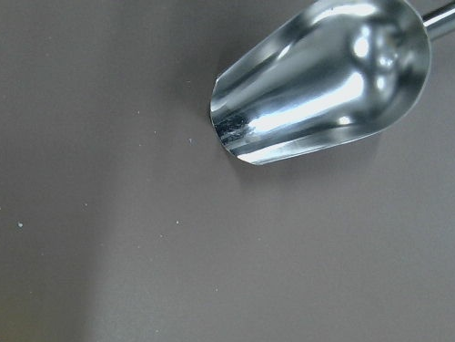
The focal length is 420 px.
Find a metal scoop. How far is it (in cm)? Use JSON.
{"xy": [319, 82], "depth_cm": 30.2}
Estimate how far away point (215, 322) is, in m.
0.335
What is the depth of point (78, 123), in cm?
31.6
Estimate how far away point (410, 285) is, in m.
0.340
